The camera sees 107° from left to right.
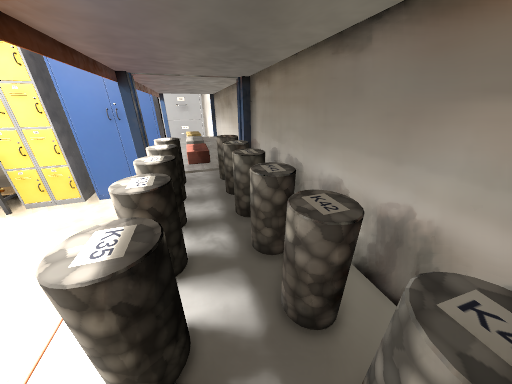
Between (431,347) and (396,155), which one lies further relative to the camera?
(396,155)

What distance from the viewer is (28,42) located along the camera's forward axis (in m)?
0.24

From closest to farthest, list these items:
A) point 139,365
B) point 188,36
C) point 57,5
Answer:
point 139,365 < point 57,5 < point 188,36

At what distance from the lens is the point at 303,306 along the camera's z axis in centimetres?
21.2

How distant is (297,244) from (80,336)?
0.576 ft

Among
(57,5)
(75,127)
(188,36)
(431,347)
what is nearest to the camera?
(431,347)

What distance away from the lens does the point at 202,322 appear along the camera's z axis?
9.15 inches

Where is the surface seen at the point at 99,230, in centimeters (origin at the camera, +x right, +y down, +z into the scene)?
(-12.8, 3.1, 15.4)

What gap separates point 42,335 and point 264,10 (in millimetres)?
1724

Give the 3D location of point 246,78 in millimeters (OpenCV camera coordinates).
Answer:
(-34, -401, 669)

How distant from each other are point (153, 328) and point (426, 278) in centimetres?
19.0

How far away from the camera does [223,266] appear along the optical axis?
0.31 metres

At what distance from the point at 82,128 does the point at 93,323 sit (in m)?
2.90

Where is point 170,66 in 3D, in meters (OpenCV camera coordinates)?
(-0.226, -0.332, 0.500)

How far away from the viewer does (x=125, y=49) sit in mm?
352

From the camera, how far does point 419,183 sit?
0.693ft

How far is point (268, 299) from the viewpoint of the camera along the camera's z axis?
0.26m

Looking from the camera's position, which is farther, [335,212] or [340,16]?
[340,16]

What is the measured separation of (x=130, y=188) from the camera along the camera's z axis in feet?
0.77

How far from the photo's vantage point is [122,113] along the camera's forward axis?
7.325ft

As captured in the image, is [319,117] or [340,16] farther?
[319,117]

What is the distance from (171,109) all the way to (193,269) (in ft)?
7.83

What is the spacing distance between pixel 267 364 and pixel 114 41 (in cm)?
50.1
